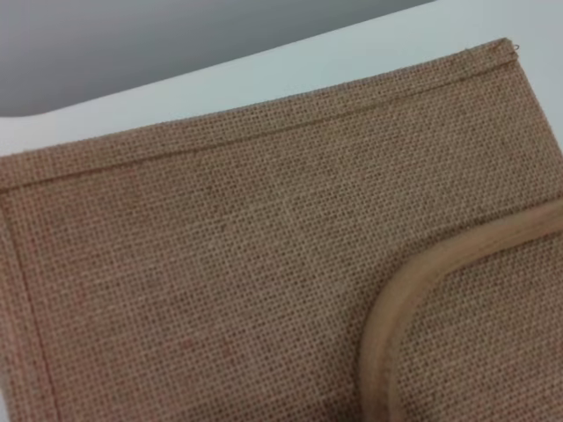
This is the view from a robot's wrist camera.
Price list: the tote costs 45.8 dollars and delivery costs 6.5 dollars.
Query: What's the depth to pixel (84, 41), in metres? Answer in JSON.
Result: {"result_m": 0.282}
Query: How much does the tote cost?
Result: 45.8 dollars
Query: What distance is pixel (559, 214) from the camera at, in metres? Answer in JSON.
Result: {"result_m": 0.236}
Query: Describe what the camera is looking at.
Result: The camera is looking closely at a brown item with a rough texture and stitched edges, with a smooth tan strap curving across its lower right. Behind it is a pale white surface, with a grey area at the top left.
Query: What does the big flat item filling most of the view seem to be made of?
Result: It seems to be made of a coarse woven fabric, such as burlap or jute.
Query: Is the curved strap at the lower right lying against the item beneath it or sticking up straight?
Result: The strap is lying down in a curve over the item beneath it.
Query: Pixel (72, 54) farther than pixel (544, 302) by, in metres? Answer in JSON.
Result: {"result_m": 0.060}
